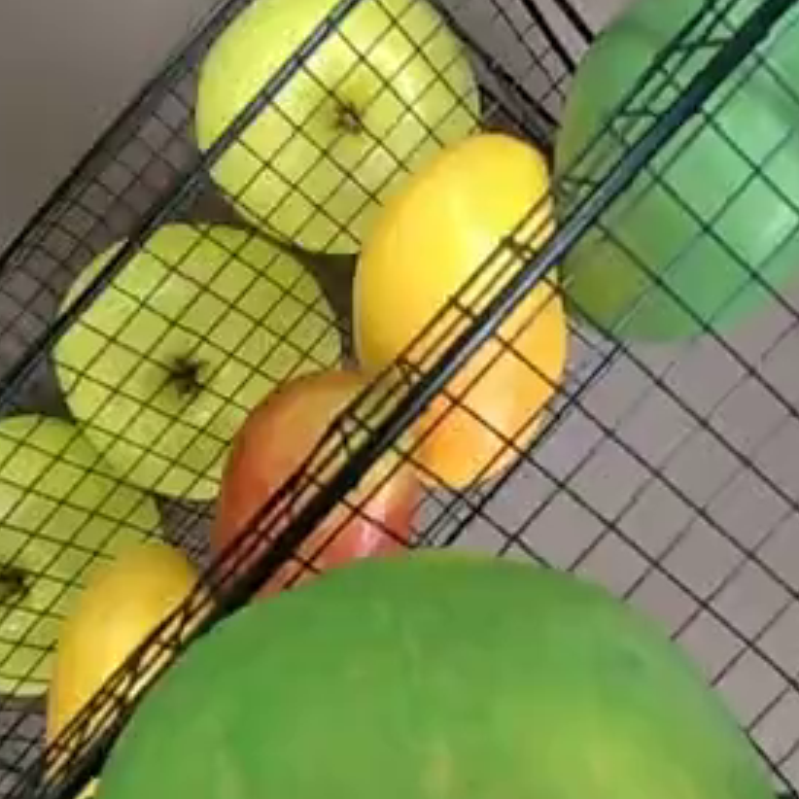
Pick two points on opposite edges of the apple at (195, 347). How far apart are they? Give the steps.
Physical size: about 10.5 cm
Edges: (99, 452), (286, 251)
Size in pixels = sqrt((286 - 99)^2 + (452 - 251)^2) = 275 px
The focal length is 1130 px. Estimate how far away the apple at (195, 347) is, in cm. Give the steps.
Depth = focal length * physical size / size in pixels = 1130 * 10.5 / 275 = 43.1 cm
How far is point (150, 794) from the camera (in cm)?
10.9
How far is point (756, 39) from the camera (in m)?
0.147
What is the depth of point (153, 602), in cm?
33.7
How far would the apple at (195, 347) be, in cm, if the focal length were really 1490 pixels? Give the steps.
Depth = focal length * physical size / size in pixels = 1490 * 10.5 / 275 = 56.9 cm
